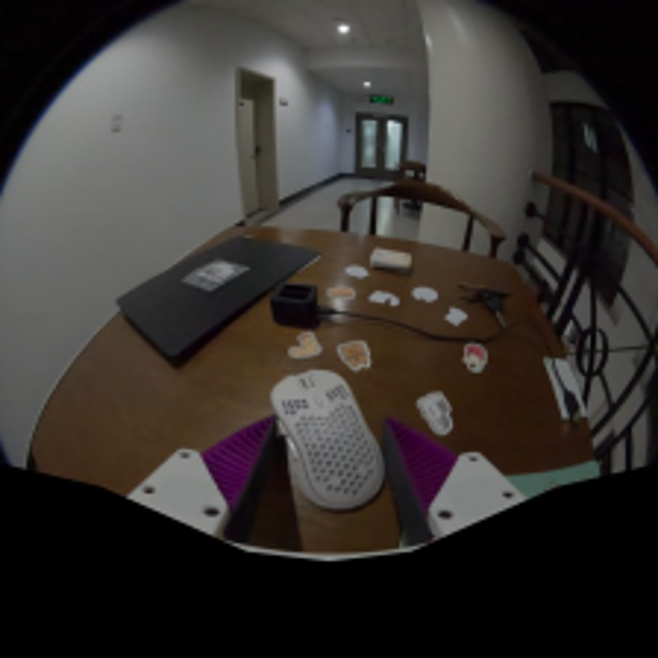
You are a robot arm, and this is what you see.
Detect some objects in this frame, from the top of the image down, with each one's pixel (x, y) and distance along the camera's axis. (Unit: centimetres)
1. wooden chair: [409, 189]; 105.3 cm
2. small white box: [389, 259]; 41.2 cm
3. sticker: [356, 271]; 41.2 cm
4. sticker: [215, 274]; 38.3 cm
5. sticker: [342, 292]; 36.2 cm
6. sticker: [424, 295]; 36.1 cm
7. sticker: [386, 298]; 35.2 cm
8. black charging dock: [292, 304]; 29.0 cm
9. black laptop: [183, 306]; 31.5 cm
10. sticker: [453, 315]; 32.5 cm
11. sticker: [309, 345]; 28.1 cm
12. sticker: [356, 353]; 27.1 cm
13. sticker: [474, 353]; 26.9 cm
14. sticker: [433, 406]; 21.8 cm

